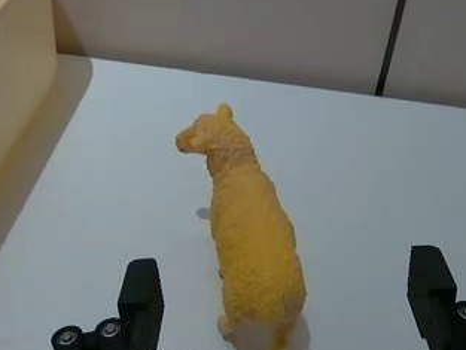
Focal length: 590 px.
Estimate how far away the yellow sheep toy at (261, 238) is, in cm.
20.9
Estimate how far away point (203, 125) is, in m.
0.225
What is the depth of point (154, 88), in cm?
33.1
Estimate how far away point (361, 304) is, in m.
0.251
